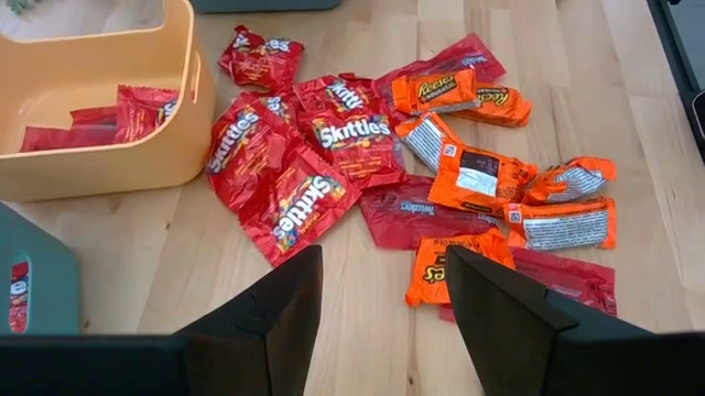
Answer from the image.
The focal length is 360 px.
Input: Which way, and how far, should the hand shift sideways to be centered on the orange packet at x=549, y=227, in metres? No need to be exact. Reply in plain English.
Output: The lateral move that lines the hand up with the orange packet at x=549, y=227 is 0.12 m right.
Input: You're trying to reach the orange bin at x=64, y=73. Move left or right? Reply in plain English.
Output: To center on the orange bin at x=64, y=73, the arm must translate left.
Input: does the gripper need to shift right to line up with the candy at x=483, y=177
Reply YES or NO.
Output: YES
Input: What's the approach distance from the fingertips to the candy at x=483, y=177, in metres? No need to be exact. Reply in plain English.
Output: Counting only the direction the gripper points, the candy at x=483, y=177 is ahead of the jaw tips by 0.15 m.
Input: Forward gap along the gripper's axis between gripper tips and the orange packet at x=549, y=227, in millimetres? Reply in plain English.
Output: Ignoring sideways offset, the orange packet at x=549, y=227 is ahead of the fingertips along the tool axis by 131 mm.
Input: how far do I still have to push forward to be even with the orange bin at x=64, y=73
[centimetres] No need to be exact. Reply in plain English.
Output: The gripper's remaining advance to be level with the orange bin at x=64, y=73 is 24 cm.
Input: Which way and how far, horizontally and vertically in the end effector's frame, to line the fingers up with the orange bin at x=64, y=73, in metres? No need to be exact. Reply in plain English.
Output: The sideways and vertical offset from the gripper's axis to the orange bin at x=64, y=73 is 0.27 m left and 0.06 m up.
